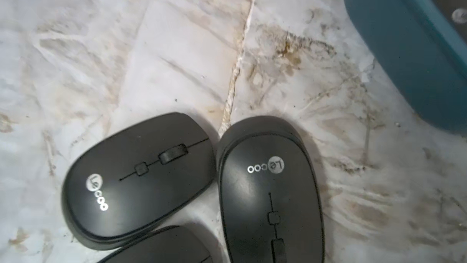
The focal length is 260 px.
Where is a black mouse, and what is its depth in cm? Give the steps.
Pixel: (269, 192)
Opposite edges: (221, 213), (319, 198)
Apparent span = √((319 - 221)² + (213 - 198)²) = 99 px
Physical span ≈ 5.6 cm
Depth = focal length × physical span / apparent span = 260 × 5.6 / 99 = 14.7 cm
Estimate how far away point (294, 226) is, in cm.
14.2
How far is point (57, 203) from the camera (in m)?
0.175
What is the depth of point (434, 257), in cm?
15.9
